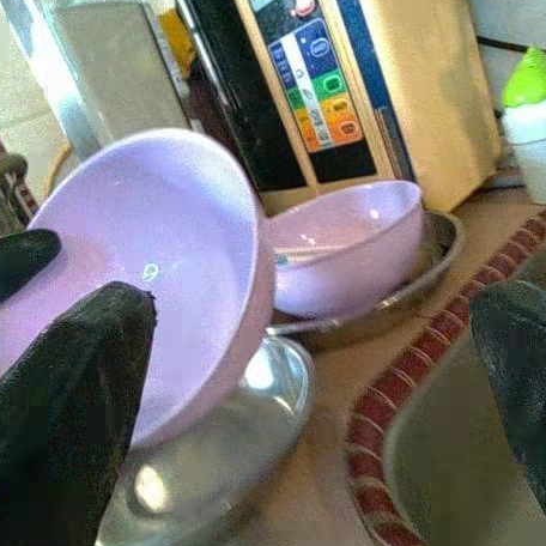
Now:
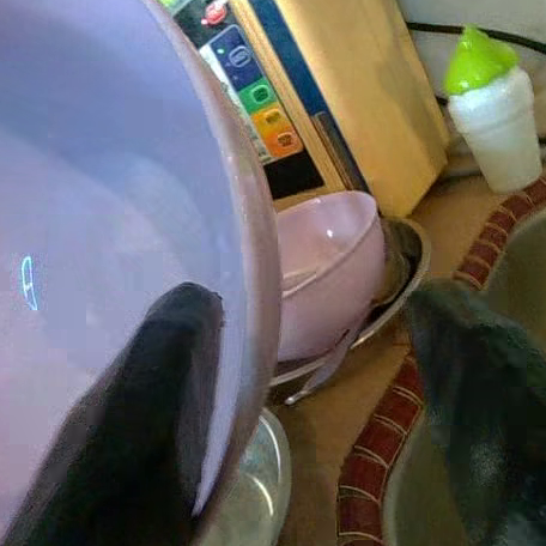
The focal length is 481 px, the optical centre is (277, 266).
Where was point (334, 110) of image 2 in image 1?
[397, 107]
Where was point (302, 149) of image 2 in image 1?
[362, 138]
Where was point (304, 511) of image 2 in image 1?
[319, 430]
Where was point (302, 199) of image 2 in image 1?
[352, 183]
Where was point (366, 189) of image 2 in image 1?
[414, 180]
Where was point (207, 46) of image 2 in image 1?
[292, 34]
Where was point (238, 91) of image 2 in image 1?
[313, 79]
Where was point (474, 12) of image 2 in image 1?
[541, 35]
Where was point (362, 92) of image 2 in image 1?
[424, 94]
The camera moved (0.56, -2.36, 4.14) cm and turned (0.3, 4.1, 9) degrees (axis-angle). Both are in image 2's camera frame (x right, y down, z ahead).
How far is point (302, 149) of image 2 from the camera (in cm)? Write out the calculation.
Same point in image 1: (362, 138)
Lens distortion: small
With the camera's turn undone = (362, 138) rotated by (-0.3, -4.1, -9) degrees = (306, 133)
Disparity in y = 133 - 149 = -16 px
Pixels from centre = 133 - 266 = -133 px
Depth = (focal length * move down - pixels from centre * move ahead) / disparity = (481 * (-2.36) - (-133) * 4.14) / (-16) = (-1135.16 - (-550.62)) / (-16) = -584.54 / (-16) = 36.5 cm
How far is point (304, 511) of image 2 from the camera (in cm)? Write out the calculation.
Same point in image 1: (319, 430)
Lens distortion: small
With the camera's turn undone = (319, 430) rotated by (-0.3, -4.1, -9) degrees = (310, 426)
Disparity in y = 426 - 511 = -85 px
Pixels from centre = 426 - 266 = 160 px
Depth = (focal length * move down - pixels from centre * move ahead) / disparity = (481 * (-2.36) - 160 * 4.14) / (-85) = (-1135.16 - 662.4) / (-85) = -1797.56 / (-85) = 21.1 cm
